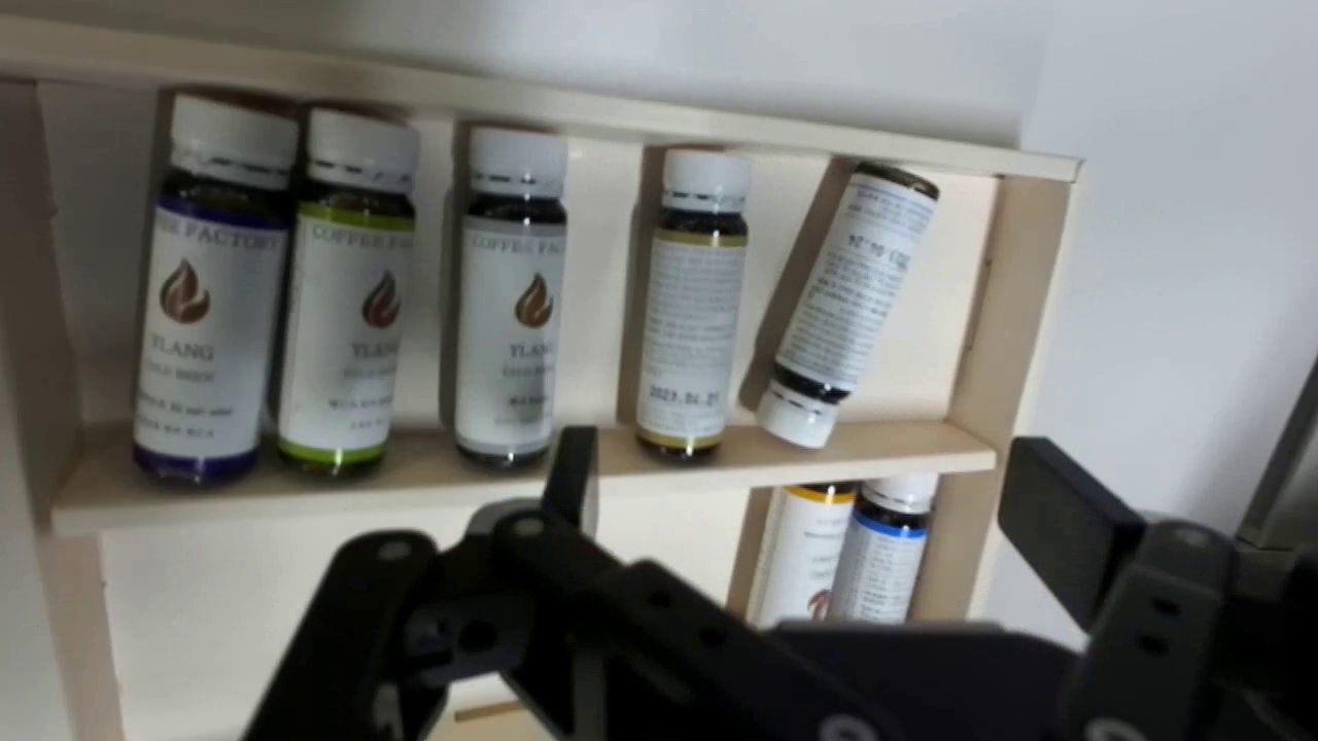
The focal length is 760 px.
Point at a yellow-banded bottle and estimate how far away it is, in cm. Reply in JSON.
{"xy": [808, 545], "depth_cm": 22.1}
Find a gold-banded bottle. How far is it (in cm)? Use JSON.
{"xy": [692, 328], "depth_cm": 18.9}
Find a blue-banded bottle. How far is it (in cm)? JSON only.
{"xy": [882, 557], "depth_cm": 23.4}
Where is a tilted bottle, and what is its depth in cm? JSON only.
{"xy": [857, 283], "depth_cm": 20.2}
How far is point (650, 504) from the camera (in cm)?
22.3
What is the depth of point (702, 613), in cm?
8.9
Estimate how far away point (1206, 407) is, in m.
0.30
